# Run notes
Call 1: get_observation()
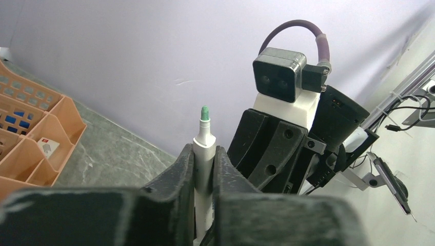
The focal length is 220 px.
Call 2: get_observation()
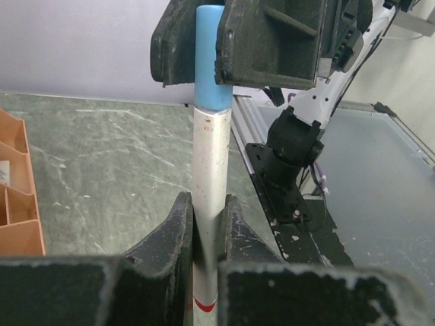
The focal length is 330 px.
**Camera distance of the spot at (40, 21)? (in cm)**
Approx. 60.7 centimeters

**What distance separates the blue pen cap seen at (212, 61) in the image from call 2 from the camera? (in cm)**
Approx. 10.2 centimeters

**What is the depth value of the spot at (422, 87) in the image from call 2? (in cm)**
Approx. 123.2 centimeters

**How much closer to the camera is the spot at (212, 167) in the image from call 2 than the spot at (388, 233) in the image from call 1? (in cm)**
111.6 centimeters

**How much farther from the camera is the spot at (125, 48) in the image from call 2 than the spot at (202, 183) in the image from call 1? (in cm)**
55.2 centimeters

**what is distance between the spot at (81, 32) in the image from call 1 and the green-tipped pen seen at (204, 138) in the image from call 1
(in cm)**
Approx. 67.4 centimeters

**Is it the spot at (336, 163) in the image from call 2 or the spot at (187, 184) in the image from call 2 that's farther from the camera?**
The spot at (336, 163) in the image from call 2

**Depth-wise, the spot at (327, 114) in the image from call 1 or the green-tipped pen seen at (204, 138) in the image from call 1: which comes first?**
The green-tipped pen seen at (204, 138) in the image from call 1

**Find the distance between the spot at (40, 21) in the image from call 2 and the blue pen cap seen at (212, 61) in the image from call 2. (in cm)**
Approx. 64.3 centimeters

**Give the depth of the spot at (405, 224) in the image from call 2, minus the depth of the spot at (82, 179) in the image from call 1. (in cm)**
18.3 centimeters

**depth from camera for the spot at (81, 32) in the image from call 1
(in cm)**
Approx. 61.1 centimeters

